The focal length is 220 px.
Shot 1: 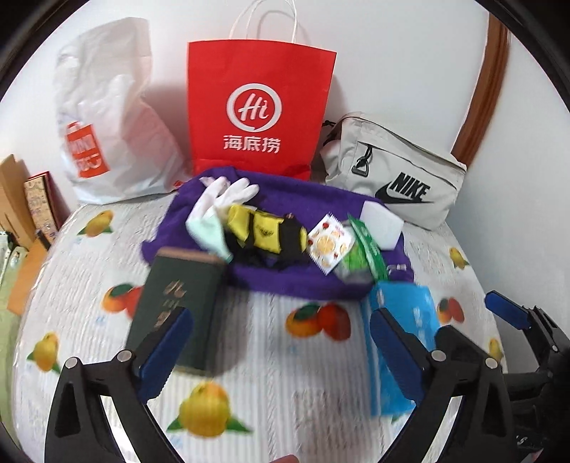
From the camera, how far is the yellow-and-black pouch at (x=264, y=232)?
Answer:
29.3 cm
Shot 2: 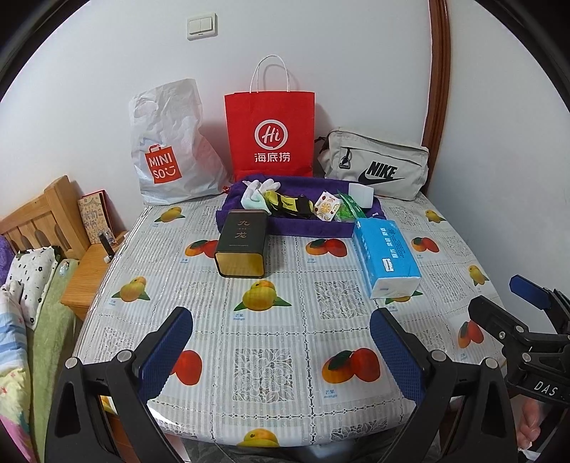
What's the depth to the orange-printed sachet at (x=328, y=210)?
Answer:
48.8 cm
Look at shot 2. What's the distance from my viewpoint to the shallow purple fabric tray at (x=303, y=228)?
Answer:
44.7 cm
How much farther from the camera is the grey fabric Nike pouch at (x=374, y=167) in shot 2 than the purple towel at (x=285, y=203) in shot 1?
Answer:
16.8 cm
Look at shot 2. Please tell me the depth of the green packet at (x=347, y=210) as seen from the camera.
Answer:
48.3 cm
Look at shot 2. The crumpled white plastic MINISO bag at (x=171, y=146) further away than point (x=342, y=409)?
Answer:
yes
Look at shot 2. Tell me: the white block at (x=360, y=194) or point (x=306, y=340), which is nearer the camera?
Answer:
point (x=306, y=340)
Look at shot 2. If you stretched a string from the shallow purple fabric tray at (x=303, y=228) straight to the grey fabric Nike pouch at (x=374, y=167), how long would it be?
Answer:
30.9 cm
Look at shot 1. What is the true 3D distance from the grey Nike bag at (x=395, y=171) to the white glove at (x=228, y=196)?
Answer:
31.1 cm
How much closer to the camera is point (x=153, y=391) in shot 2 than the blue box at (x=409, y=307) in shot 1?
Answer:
15.5 cm
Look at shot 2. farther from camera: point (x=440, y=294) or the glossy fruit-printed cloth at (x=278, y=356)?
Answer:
point (x=440, y=294)
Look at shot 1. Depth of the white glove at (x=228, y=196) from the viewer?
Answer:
32.1 cm
